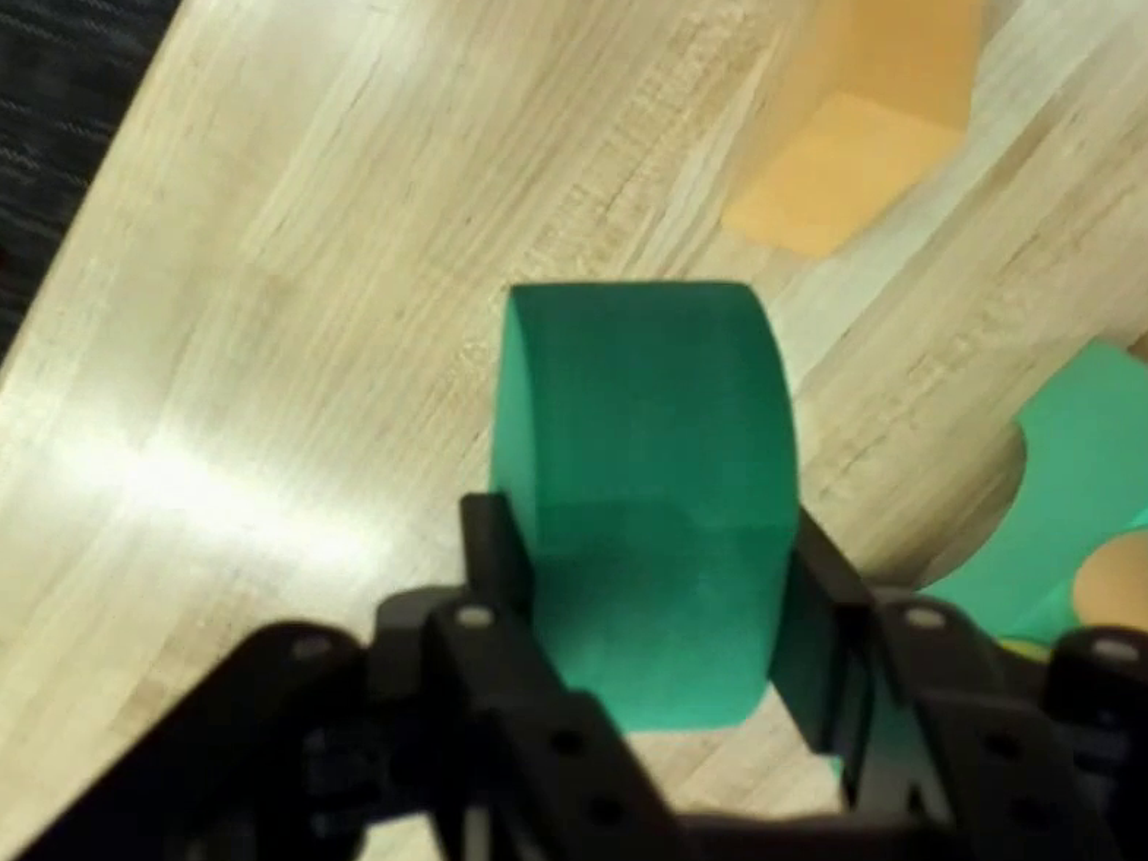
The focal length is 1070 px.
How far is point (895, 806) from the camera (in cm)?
10.7
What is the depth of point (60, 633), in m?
0.437
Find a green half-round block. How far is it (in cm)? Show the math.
Position in the image: (654, 496)
Endpoints: (644, 282), (644, 731)
Size in the image = 731 - 282 = 449 px
Physical size ≈ 6.6 cm
Distance from the camera = focal length * physical size / size in the image = 1070 * 6.6 / 449 = 15.7 cm
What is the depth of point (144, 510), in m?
0.410
